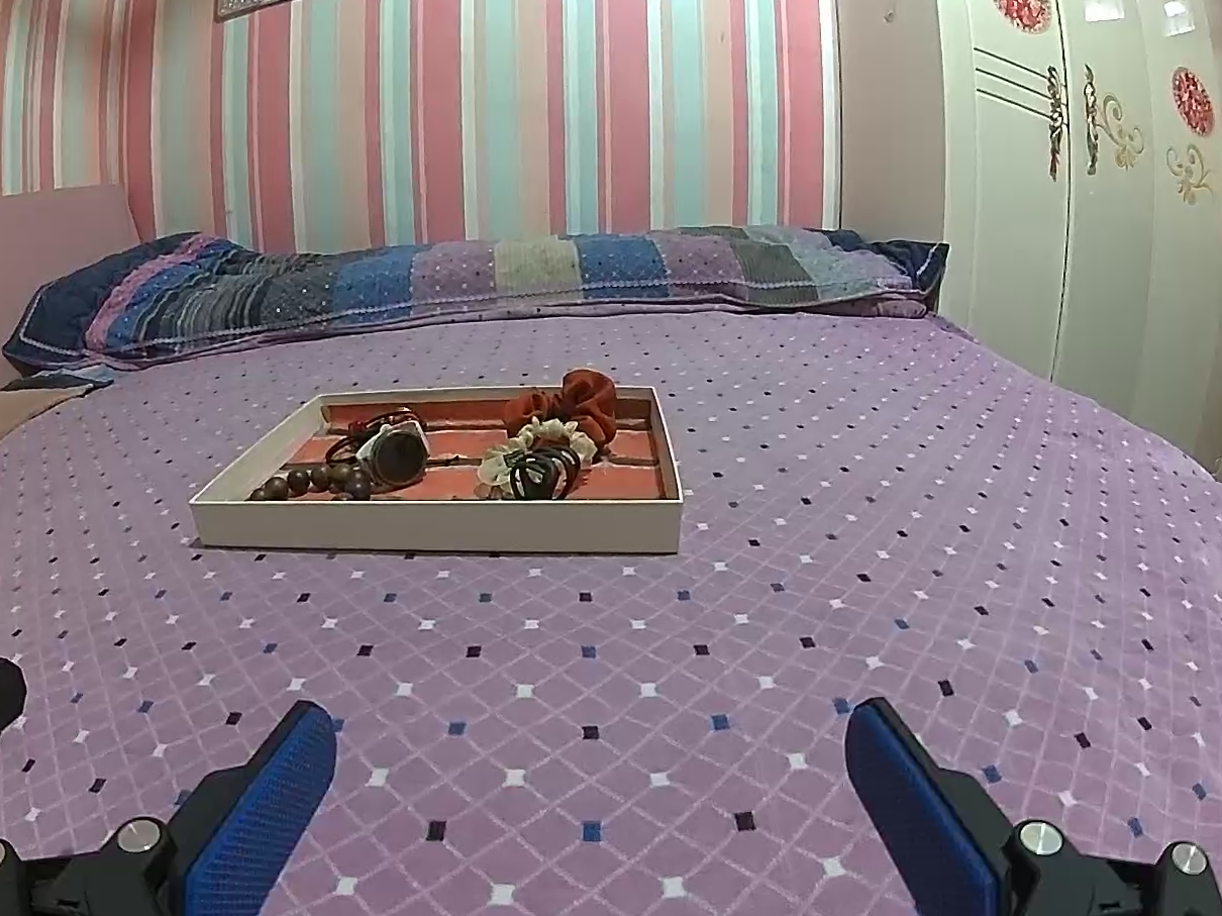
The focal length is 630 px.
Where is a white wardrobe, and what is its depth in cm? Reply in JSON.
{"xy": [1052, 210], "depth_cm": 103.0}
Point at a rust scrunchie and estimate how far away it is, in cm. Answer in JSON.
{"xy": [587, 397], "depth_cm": 48.4}
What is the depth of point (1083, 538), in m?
0.35
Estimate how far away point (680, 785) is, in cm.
21.3
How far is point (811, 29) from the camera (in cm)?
132.5
